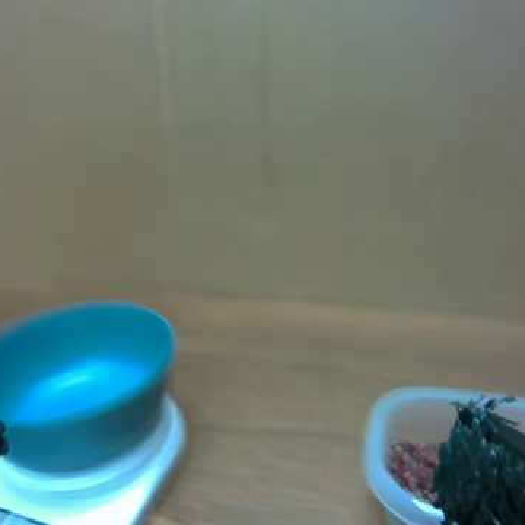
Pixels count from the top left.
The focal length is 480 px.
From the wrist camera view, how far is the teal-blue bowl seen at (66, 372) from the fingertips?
~37.7 centimetres.
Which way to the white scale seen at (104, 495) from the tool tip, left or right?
Left.
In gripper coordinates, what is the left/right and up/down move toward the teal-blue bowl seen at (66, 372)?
14.6 centimetres left; 20.4 centimetres down.
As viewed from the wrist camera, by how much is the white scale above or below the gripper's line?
22.0 centimetres down.
